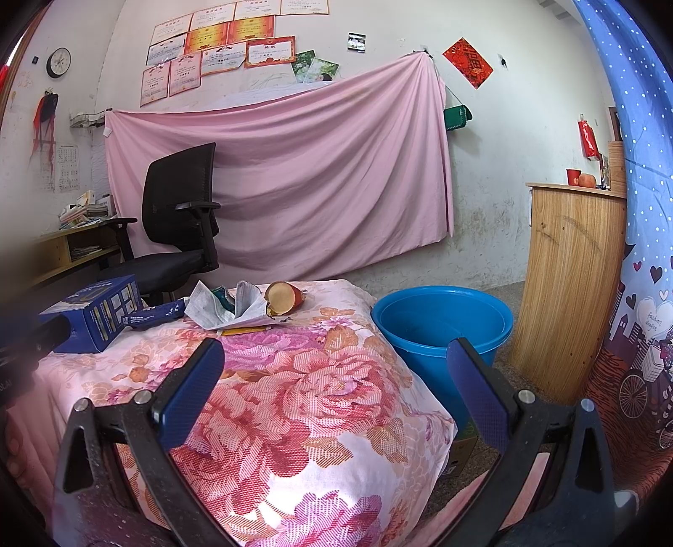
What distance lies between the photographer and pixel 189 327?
0.334 meters

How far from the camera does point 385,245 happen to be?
1.287m

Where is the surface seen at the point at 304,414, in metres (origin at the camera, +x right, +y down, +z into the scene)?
(-0.021, 0.109, 0.168)

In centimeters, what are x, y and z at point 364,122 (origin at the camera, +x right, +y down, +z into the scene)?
(16.1, -72.4, 113.2)

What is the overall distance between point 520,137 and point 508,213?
588mm

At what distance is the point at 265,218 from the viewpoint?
119.8cm

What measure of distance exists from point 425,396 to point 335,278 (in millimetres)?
1106

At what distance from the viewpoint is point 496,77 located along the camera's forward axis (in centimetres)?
115.2

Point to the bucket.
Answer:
(441,324)

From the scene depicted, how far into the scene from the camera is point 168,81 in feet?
3.084

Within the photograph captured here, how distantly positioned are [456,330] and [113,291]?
2.277 feet

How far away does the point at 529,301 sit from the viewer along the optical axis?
28.50 inches

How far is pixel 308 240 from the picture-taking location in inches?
49.05

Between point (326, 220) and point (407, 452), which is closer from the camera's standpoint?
point (407, 452)

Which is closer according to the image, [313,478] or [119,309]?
[313,478]

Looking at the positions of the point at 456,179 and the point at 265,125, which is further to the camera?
the point at 456,179

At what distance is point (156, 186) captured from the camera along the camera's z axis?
99.6 cm

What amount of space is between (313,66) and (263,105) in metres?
0.367
